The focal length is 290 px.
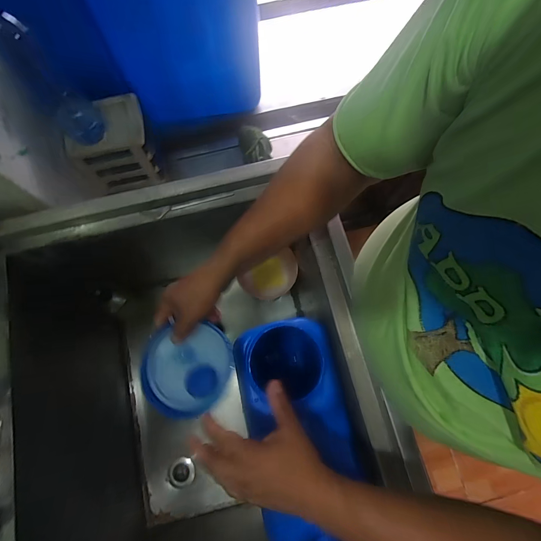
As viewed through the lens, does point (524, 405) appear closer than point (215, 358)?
Yes

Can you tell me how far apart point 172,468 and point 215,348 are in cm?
60.9

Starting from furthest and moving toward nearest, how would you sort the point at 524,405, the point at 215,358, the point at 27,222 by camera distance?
the point at 27,222 → the point at 215,358 → the point at 524,405

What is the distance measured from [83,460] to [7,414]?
1.167ft

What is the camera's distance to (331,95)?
124.9 cm

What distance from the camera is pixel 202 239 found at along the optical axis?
944mm

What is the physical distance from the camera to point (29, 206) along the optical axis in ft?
1.656

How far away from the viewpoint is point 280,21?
977mm

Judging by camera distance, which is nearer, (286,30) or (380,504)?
(380,504)

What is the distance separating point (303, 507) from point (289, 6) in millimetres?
1307

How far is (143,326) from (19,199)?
48.8 centimetres

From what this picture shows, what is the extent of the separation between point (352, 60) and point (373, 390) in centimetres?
126.1

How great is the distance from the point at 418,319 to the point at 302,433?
0.181m

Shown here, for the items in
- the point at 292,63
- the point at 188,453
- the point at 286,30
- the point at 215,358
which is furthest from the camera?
the point at 292,63

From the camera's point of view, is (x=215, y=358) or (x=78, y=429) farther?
(x=78, y=429)

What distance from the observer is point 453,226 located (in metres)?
0.220

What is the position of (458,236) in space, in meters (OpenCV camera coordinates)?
(0.141, -0.026, 0.220)

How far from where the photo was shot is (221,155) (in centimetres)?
81.6

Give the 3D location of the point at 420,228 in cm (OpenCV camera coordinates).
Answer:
(13.1, -3.7, 25.7)

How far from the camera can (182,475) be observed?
785mm

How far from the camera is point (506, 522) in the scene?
0.897 feet

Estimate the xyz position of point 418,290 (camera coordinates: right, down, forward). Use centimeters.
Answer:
(14.4, 1.9, 28.5)

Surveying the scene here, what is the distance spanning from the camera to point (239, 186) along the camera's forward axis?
0.525m
